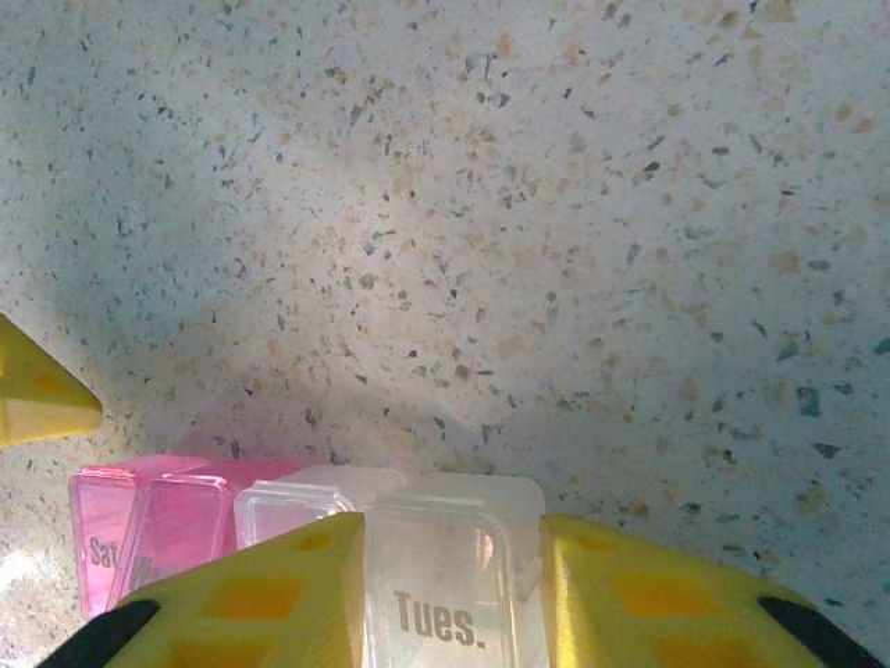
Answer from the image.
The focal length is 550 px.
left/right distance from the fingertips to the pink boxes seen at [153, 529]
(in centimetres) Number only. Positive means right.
-6.4
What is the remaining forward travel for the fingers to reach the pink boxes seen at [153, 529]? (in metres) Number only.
0.017
